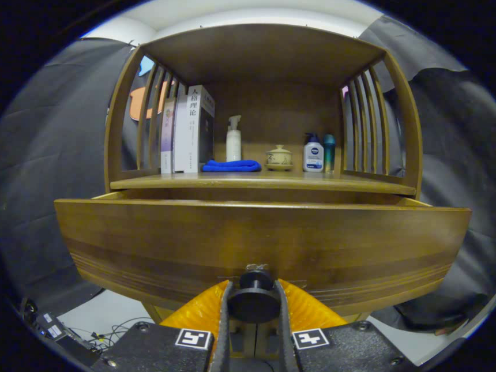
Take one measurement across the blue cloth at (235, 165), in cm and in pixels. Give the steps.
Actual span ≈ 14.1 cm
Edges: (203, 165), (260, 165)
Span in pixels = 260 − 203 = 57 px
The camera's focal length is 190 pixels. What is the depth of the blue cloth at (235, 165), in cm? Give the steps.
Distance from the camera = focal length × actual span ÷ span in pixels = 190 × 14.1 ÷ 57 = 47.0 cm
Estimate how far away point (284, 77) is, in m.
0.46
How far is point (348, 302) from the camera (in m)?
0.15
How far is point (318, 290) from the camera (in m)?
0.14
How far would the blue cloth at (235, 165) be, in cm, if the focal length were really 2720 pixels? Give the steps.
Distance from the camera = focal length × actual span ÷ span in pixels = 2720 × 14.1 ÷ 57 = 672.8 cm
